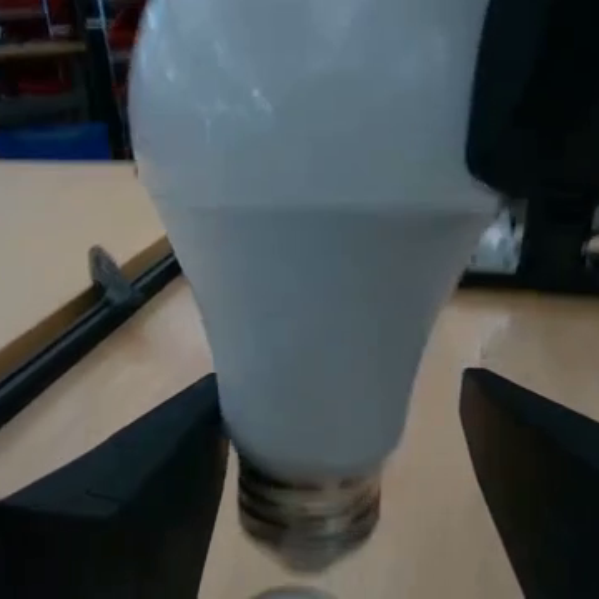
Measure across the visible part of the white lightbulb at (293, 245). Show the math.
Actual span: about 4.4 cm
Edges: (172, 245), (475, 245)
Span in the image = 475 - 172 = 303 px
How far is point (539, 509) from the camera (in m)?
0.08
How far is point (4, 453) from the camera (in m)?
0.32
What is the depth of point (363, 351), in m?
0.08
